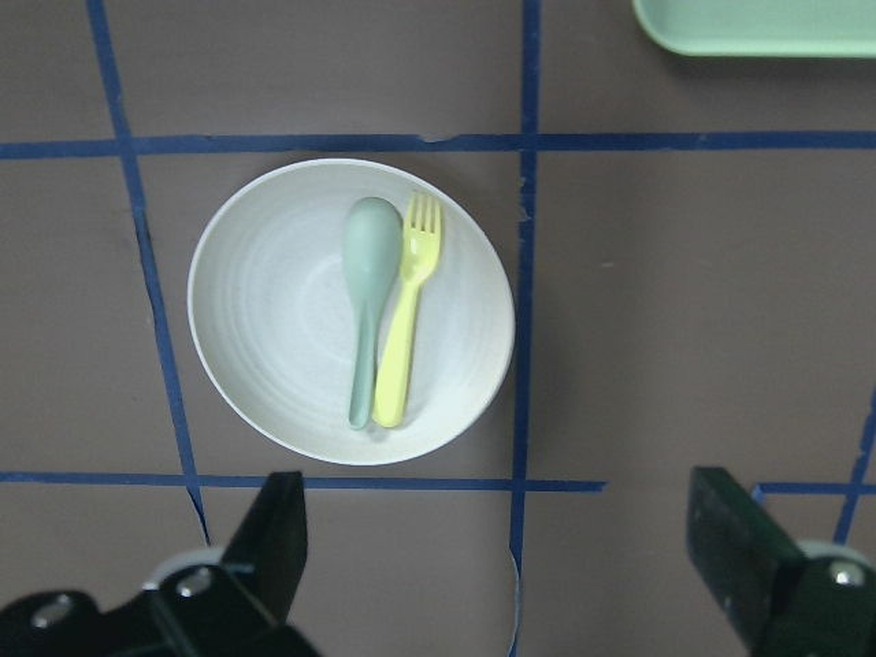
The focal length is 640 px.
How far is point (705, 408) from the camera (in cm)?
43.2
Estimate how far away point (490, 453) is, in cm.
45.1
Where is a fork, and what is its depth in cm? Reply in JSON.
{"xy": [420, 232], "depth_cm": 37.9}
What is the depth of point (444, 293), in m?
0.405
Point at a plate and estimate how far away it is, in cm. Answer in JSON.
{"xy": [271, 327], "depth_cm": 41.4}
